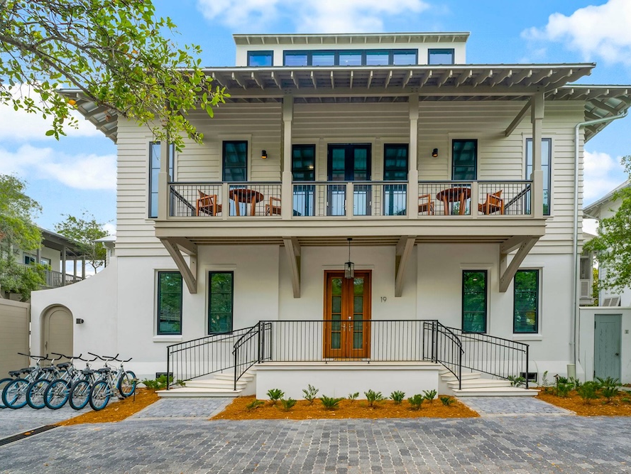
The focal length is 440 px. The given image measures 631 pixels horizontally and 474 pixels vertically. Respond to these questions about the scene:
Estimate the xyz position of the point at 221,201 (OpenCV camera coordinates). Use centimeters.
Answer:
(-226, -85, 1051)

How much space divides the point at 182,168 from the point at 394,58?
7.19 meters

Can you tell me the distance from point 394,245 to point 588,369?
6.00m

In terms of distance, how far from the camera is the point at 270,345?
10.9 metres

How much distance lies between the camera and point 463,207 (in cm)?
980

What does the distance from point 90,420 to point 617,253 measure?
12.0 meters

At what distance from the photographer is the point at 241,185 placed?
397 inches

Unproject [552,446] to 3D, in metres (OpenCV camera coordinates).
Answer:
(3.49, 3.08, 6.37)

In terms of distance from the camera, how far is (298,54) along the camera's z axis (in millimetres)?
13420

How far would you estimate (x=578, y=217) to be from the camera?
11.4 meters

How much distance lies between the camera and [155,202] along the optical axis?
1171 centimetres

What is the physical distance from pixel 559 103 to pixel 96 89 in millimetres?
10828

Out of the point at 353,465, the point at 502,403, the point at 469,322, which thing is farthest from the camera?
the point at 469,322

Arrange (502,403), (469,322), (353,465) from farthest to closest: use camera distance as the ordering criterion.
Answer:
(469,322) → (502,403) → (353,465)

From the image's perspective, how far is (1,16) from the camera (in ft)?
18.5

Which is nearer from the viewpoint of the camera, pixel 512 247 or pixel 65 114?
pixel 65 114

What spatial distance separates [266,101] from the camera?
1141 centimetres

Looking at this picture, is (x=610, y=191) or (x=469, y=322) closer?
(x=469, y=322)

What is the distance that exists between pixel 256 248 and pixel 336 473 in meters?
6.72

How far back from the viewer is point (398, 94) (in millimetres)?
9893

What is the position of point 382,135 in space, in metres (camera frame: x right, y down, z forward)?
(1.77, -2.66, 11.42)

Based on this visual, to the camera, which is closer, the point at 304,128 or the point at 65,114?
the point at 65,114

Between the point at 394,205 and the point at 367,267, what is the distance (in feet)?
6.31
